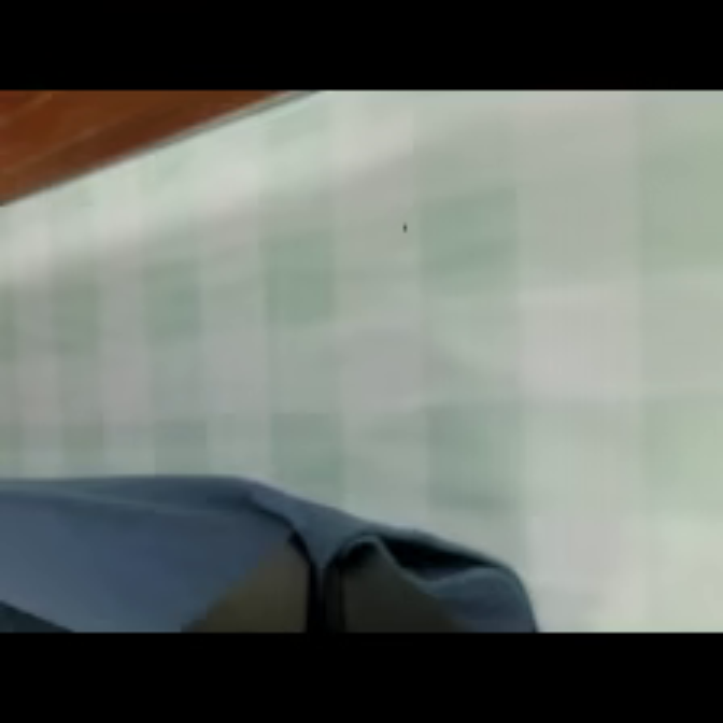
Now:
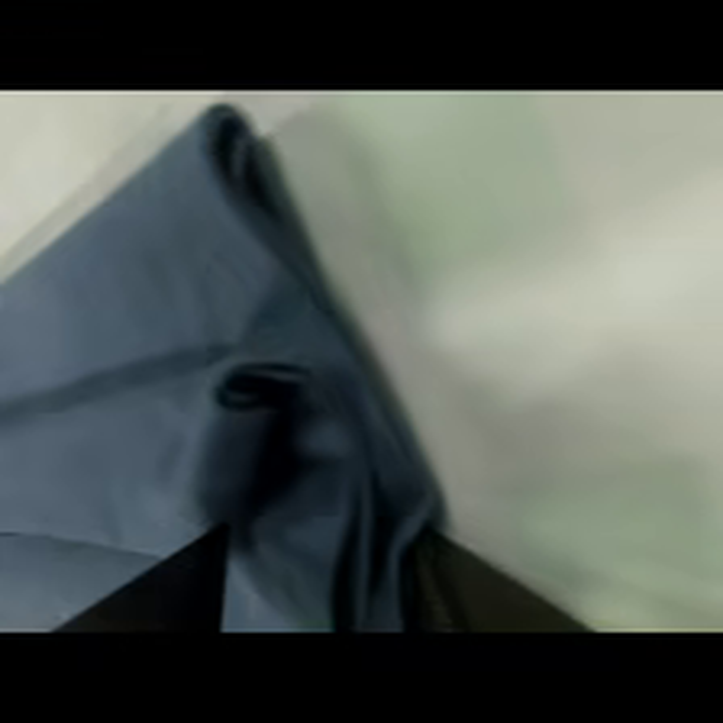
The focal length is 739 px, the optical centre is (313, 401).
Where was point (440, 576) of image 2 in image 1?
on the gripper
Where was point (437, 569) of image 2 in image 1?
on the gripper
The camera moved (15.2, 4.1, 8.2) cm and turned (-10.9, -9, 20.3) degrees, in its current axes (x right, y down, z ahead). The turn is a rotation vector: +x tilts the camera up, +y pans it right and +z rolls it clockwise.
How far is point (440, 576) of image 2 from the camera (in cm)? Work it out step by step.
Same point in image 1: it moves with the camera, so can't triangulate
Depth by eye ≈ 16.5 cm
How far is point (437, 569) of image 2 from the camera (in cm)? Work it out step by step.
Same point in image 1: it moves with the camera, so can't triangulate
Depth by eye ≈ 16.7 cm
